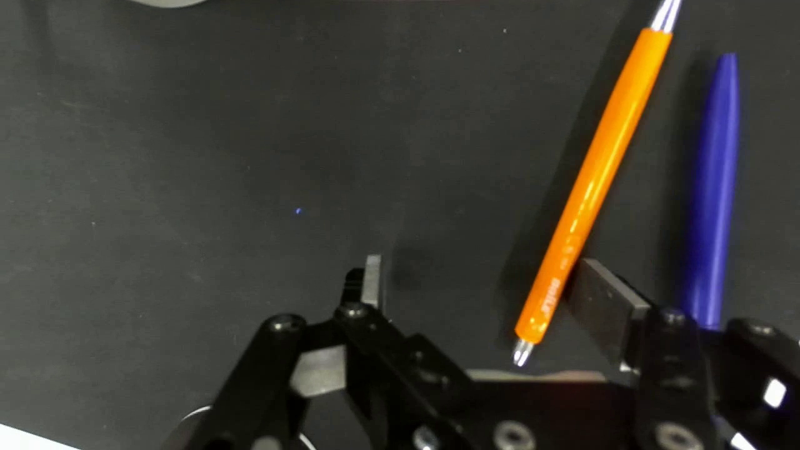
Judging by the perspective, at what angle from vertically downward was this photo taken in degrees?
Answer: 19°.
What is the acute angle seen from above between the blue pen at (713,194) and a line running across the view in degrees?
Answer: 86°.
